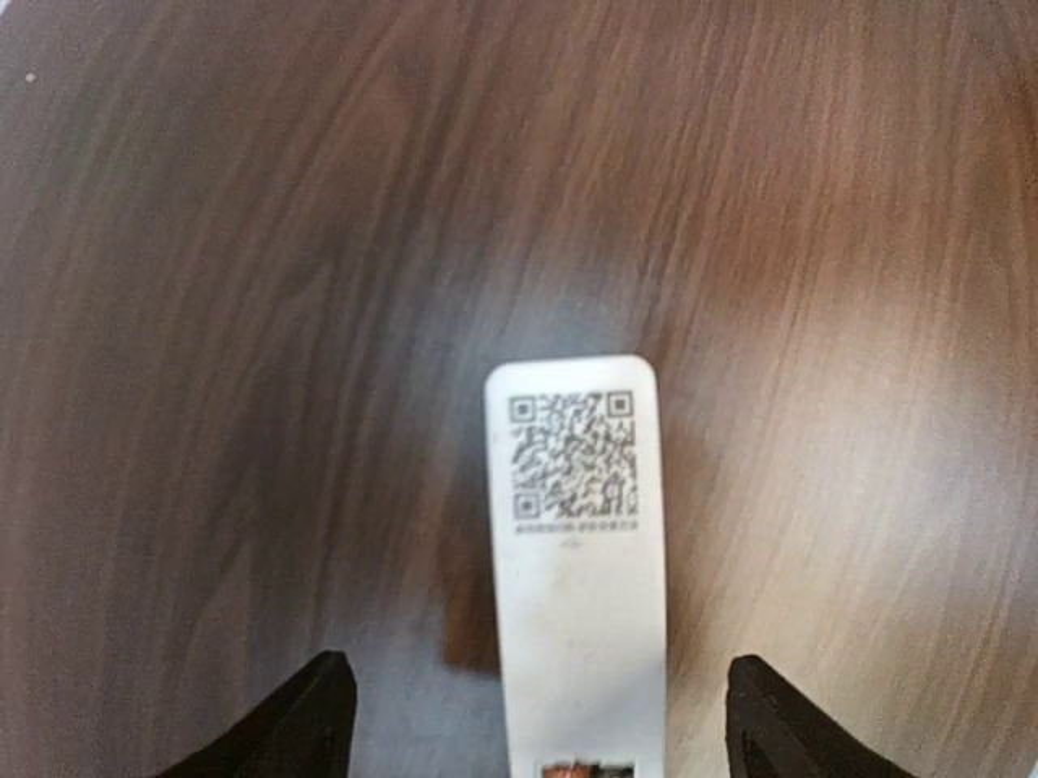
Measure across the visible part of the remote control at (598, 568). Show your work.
True span ≈ 3.5 cm
Opposite edges: (493, 574), (665, 565)
Span in pixels = √((665 − 493)² + (574 − 565)²) = 172 px
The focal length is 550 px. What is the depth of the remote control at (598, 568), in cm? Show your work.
Distance from the camera = focal length × true span ÷ span in pixels = 550 × 3.5 ÷ 172 = 11.2 cm
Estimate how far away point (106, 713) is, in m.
0.14
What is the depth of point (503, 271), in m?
0.14
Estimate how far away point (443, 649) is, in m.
0.13
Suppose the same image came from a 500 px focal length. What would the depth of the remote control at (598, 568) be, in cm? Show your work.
Distance from the camera = focal length × true span ÷ span in pixels = 500 × 3.5 ÷ 172 = 10.2 cm
